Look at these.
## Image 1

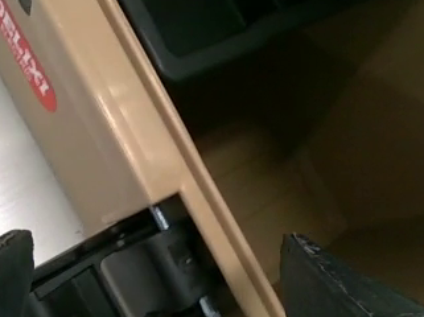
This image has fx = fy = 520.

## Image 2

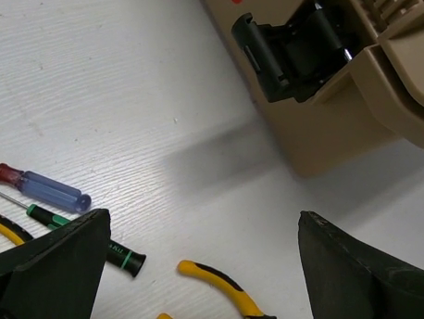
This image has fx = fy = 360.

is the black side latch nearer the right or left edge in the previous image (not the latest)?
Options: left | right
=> left
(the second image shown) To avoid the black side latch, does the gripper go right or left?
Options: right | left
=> left
